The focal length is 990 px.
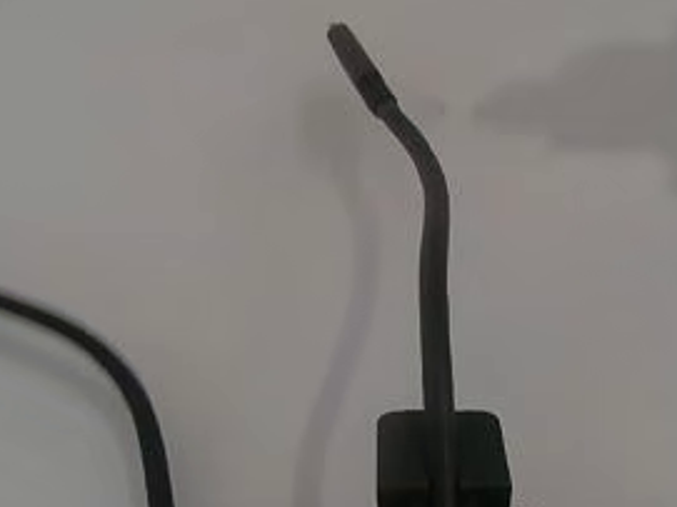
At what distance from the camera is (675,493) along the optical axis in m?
0.20

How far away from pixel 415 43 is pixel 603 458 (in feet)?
0.56

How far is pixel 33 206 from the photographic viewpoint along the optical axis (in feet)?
0.94

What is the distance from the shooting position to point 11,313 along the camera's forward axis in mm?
256

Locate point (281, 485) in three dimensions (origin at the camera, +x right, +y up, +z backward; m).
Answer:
(-0.012, -0.051, -0.214)

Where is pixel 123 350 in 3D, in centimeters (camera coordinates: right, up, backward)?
(-5.3, -2.4, -24.5)

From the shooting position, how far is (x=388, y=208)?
0.28m

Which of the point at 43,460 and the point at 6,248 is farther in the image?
the point at 6,248

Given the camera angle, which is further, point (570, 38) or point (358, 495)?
point (570, 38)

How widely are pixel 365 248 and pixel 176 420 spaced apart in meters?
0.07

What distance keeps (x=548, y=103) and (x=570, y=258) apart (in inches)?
2.64

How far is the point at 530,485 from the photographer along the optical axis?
0.668ft

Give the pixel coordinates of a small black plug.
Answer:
[348,41]

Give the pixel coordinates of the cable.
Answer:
(430, 238)

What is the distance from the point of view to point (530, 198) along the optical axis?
27.1cm

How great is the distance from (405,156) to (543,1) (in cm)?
9.2

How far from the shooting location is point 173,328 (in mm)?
250

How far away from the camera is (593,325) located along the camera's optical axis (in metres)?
0.23
